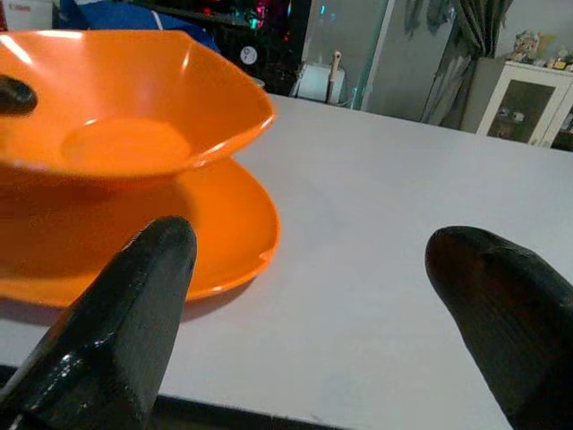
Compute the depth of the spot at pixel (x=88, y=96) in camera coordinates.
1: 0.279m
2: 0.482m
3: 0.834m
1: 0.279m
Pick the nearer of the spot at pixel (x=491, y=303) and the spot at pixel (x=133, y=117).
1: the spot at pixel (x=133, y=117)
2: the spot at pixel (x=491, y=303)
2: the spot at pixel (x=491, y=303)
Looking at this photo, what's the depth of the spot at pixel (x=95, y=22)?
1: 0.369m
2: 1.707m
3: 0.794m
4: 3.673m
3: 0.794m
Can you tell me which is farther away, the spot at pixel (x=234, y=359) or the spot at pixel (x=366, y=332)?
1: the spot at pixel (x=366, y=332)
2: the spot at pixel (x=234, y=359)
1: the spot at pixel (x=366, y=332)
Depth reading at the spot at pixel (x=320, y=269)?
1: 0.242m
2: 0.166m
1: 0.242m
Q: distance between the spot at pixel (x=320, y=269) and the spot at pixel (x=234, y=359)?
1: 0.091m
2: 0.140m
1: 0.091m
